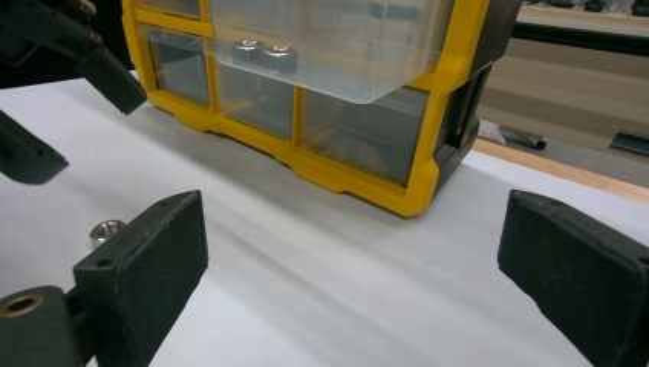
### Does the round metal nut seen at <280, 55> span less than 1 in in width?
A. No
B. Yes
B

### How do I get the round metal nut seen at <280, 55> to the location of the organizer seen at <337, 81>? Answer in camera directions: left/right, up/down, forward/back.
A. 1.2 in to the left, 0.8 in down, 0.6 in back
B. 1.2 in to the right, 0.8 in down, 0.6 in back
B

